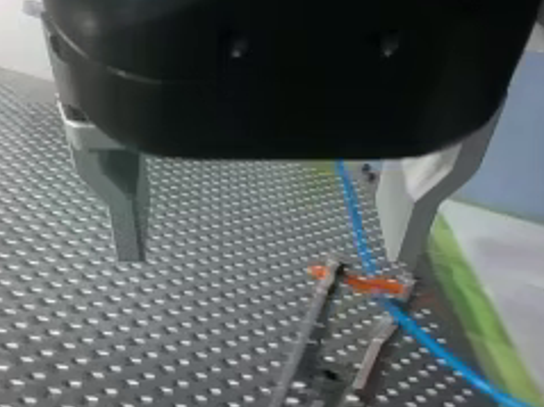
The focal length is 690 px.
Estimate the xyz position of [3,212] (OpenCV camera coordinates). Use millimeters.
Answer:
(-204, 7, 512)

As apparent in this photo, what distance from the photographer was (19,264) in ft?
1.500

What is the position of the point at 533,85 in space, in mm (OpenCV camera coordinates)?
(460, -209, 1274)

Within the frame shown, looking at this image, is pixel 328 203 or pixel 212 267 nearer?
pixel 212 267

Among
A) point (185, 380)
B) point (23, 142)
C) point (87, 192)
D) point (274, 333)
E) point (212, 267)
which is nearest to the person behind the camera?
point (185, 380)

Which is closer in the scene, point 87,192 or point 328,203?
point 87,192

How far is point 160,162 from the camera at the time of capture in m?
0.697

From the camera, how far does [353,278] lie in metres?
0.221

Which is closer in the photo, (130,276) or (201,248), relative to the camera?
(130,276)

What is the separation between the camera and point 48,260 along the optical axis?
473mm

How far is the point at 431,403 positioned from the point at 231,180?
12.99 inches

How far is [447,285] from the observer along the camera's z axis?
0.642 m

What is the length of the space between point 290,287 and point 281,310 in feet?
0.121

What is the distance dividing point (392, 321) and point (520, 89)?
1.128 metres

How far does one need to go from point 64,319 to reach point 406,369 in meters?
0.238

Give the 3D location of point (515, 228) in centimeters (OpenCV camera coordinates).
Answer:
(29.6, 3.1, 87.4)

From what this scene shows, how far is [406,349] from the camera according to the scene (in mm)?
518

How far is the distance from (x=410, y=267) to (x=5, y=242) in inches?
14.31

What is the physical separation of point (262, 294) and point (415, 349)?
0.391 feet

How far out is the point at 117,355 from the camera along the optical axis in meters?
0.405

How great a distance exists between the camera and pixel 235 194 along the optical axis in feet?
2.245

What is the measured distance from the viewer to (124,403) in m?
0.370

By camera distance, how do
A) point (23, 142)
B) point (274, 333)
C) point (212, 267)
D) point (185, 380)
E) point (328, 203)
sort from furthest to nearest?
1. point (328, 203)
2. point (23, 142)
3. point (212, 267)
4. point (274, 333)
5. point (185, 380)
